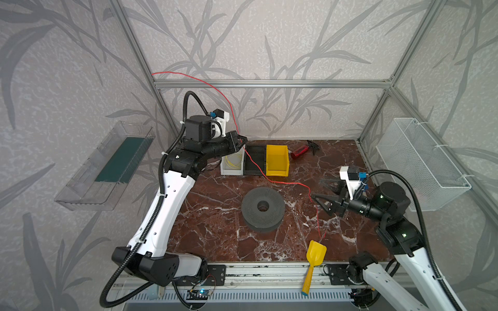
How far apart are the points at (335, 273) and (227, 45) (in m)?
1.054
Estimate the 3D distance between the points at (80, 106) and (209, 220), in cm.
63.9
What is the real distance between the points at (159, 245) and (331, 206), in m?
0.446
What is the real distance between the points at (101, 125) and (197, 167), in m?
0.475
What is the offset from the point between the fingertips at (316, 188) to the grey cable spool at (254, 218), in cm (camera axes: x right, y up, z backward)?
-20.8, -17.3, -22.2
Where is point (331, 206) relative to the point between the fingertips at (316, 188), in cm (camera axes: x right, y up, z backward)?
2.8, -4.4, 6.2
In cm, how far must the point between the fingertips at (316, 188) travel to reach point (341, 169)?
11.4
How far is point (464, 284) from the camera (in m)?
0.648
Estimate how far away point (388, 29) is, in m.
0.806
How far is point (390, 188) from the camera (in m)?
0.482
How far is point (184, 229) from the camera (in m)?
0.873
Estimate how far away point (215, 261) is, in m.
0.789
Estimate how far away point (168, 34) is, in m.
0.812
